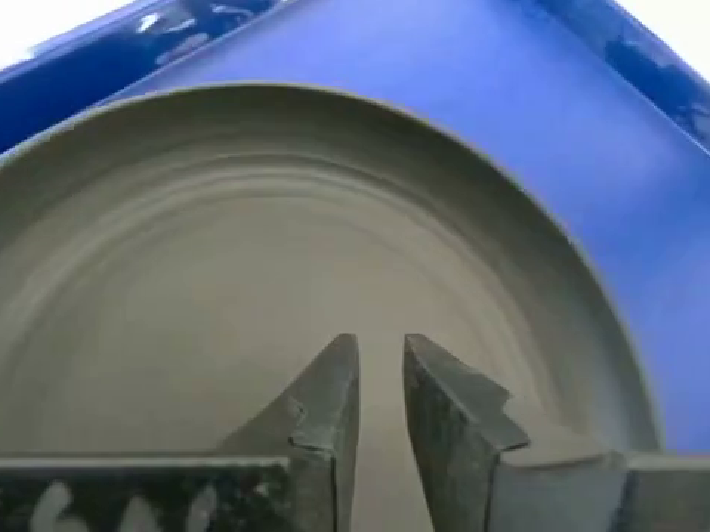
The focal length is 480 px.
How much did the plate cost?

The photo cannot show its price.

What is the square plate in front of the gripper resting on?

The plate is round, and rests on a blue surface.

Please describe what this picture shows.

The picture shows the two dark jaws of a gripper above an empty, round, greyish-brown plate, which sits on a blue surface with raised edges.

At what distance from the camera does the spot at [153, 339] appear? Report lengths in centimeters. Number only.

15.9

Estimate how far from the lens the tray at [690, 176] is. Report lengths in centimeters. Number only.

28.7

